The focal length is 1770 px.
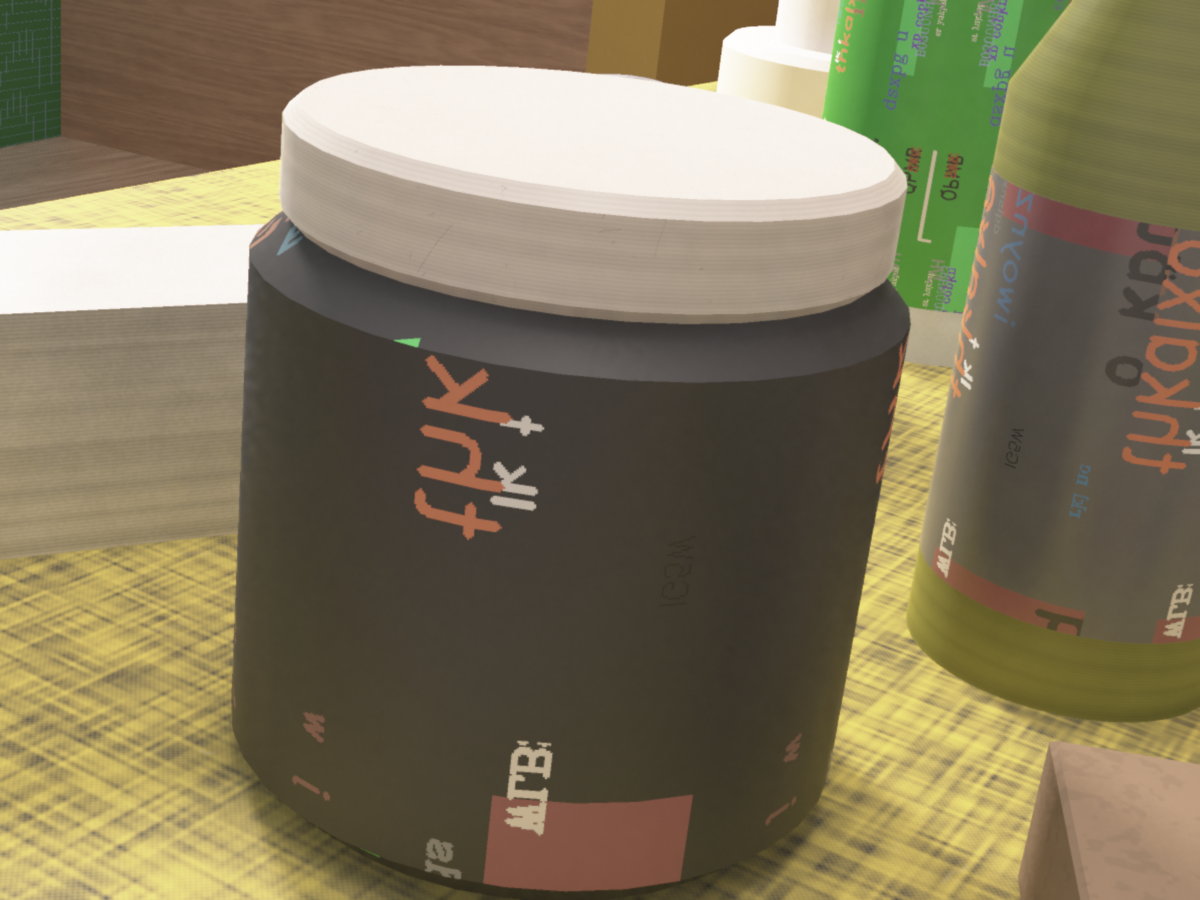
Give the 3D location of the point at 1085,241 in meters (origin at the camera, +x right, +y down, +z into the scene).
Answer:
(0.075, -0.032, 0.273)

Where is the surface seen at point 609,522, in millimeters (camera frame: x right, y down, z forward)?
(1, 8, 207)

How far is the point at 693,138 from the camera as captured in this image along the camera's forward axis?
0.764ft

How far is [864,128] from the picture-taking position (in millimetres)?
461

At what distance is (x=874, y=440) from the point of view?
229 millimetres

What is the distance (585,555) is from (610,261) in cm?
3.5

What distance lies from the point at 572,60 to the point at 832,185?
3.64m

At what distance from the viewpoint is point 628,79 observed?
27.0cm

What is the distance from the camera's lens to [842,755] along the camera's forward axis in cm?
27.7

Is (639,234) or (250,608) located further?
(250,608)

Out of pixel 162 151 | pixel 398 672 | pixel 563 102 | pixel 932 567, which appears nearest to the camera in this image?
pixel 398 672

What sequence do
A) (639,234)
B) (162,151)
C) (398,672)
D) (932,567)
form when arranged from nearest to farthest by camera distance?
(639,234) → (398,672) → (932,567) → (162,151)

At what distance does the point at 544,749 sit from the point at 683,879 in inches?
1.15

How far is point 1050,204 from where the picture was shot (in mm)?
277

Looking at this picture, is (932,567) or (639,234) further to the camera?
(932,567)

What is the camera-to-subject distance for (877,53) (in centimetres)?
45.4

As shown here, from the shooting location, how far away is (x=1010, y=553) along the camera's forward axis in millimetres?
293

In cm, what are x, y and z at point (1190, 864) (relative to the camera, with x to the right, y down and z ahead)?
(7.2, 5.0, 21.6)

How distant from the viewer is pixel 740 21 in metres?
2.72

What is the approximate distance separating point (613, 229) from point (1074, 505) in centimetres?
12.0

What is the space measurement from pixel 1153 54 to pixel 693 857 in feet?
0.45

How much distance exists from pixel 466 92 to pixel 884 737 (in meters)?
0.12
